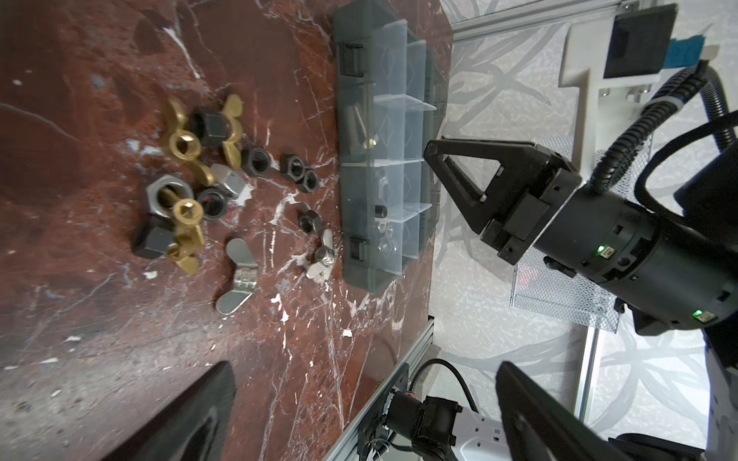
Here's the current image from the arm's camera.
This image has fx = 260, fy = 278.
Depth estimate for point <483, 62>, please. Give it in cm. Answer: 65.1 cm
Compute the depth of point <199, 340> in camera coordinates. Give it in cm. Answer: 19.1 cm
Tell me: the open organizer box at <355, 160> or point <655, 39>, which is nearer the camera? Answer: point <655, 39>
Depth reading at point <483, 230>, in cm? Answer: 19.6 cm
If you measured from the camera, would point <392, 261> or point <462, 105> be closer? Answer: point <392, 261>
